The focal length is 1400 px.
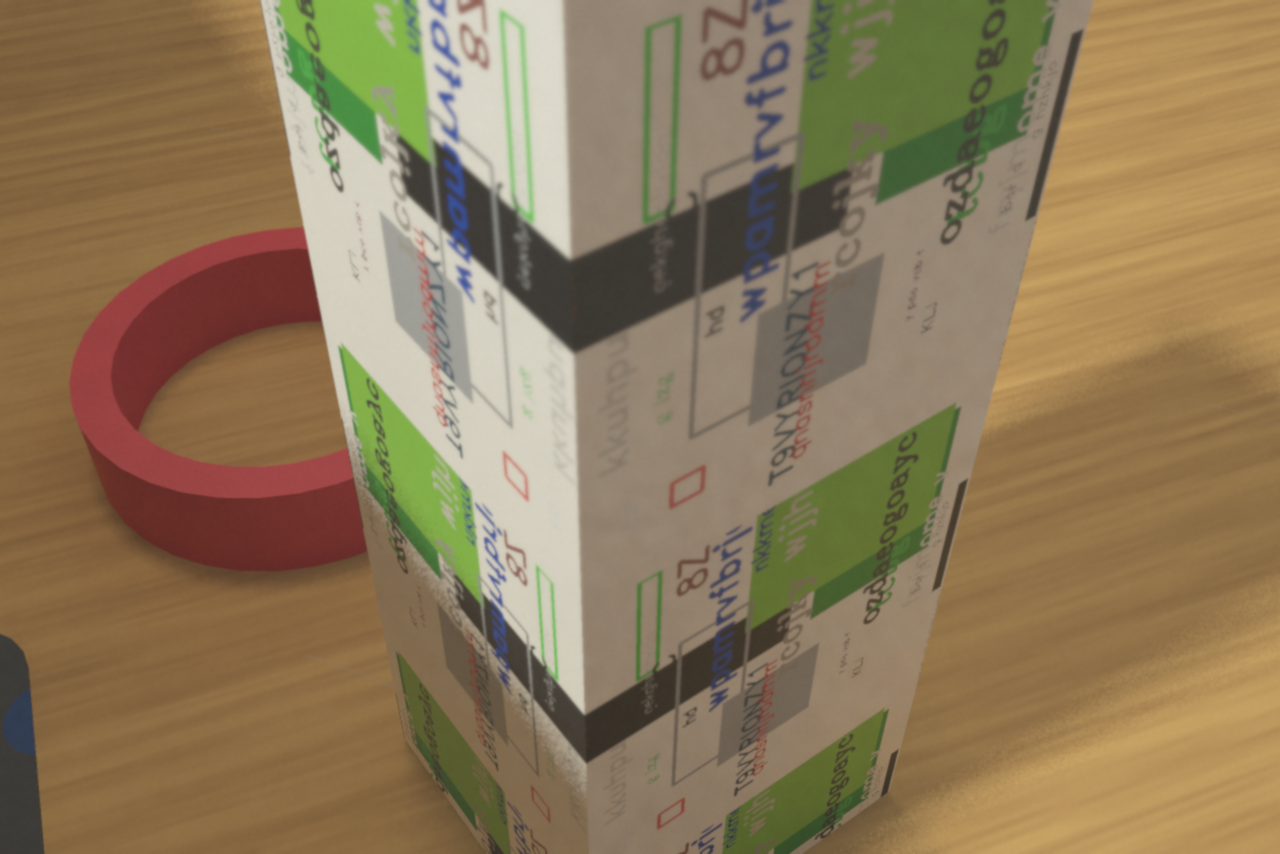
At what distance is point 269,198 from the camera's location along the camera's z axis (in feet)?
1.34

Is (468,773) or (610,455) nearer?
(610,455)

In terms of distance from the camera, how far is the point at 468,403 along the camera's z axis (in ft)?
0.54

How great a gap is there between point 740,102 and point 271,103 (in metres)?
0.35

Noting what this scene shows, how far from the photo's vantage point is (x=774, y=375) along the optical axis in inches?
6.27

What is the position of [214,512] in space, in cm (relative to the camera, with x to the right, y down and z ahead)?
(-9.0, 1.8, 29.6)

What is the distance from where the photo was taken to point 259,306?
1.186 feet

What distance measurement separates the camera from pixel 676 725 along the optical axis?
197 millimetres

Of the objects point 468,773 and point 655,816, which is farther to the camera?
point 468,773

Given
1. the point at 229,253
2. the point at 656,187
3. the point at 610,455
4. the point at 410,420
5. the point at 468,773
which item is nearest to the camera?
the point at 656,187

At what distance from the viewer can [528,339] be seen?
0.469 feet

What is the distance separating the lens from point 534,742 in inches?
8.00

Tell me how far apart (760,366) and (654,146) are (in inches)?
1.50

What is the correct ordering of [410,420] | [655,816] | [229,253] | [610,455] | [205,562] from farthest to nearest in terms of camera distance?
[229,253]
[205,562]
[655,816]
[410,420]
[610,455]

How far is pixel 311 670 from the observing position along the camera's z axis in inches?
11.43

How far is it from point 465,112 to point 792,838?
165 millimetres

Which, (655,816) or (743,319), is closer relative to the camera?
(743,319)

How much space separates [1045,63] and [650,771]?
4.31 inches

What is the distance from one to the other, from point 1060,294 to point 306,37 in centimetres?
26.9

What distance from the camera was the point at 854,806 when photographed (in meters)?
0.26

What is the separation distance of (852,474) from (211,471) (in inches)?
6.45

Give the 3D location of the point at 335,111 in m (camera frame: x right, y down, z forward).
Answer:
(-0.035, -0.036, 0.161)

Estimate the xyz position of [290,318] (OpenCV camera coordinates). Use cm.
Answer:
(-9.2, -2.8, 36.7)
